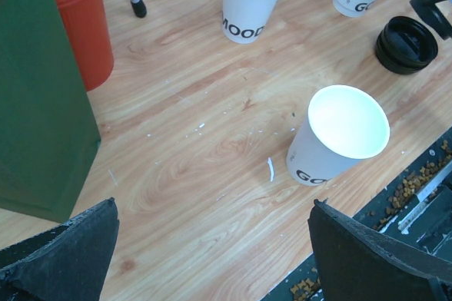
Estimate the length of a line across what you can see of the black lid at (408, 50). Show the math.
Actual size ≈ 8.7 cm
Endpoints: (385, 27), (424, 66)
Apparent size = √((424 − 385)² + (66 − 27)²) = 55 px
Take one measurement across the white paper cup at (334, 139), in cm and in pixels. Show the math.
Actual size ≈ 8.2 cm
Endpoints: (313, 97), (349, 167)
Apparent size = √((349 − 313)² + (167 − 97)²) = 79 px
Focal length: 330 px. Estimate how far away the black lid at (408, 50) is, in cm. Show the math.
Distance = focal length × actual size ÷ apparent size = 330 × 8.7 ÷ 55 = 52.2 cm
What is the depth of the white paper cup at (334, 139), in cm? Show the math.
Distance = focal length × actual size ÷ apparent size = 330 × 8.2 ÷ 79 = 34.3 cm
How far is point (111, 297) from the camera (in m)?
0.340
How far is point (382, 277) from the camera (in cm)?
8.5
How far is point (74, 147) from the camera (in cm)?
32.8
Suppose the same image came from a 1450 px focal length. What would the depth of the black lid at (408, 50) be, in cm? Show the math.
Distance = focal length × actual size ÷ apparent size = 1450 × 8.7 ÷ 55 = 229.4 cm
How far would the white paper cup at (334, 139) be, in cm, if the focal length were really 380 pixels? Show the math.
Distance = focal length × actual size ÷ apparent size = 380 × 8.2 ÷ 79 = 39.4 cm
